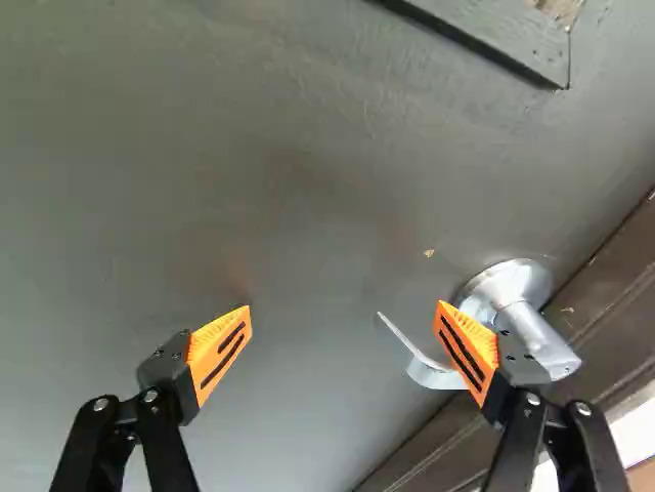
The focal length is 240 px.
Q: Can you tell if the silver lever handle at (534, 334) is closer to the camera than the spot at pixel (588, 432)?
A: Nope
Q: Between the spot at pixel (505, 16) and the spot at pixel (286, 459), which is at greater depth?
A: spot at pixel (286, 459)
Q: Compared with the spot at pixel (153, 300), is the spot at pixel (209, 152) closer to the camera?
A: Yep
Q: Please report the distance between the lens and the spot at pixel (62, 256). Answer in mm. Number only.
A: 130
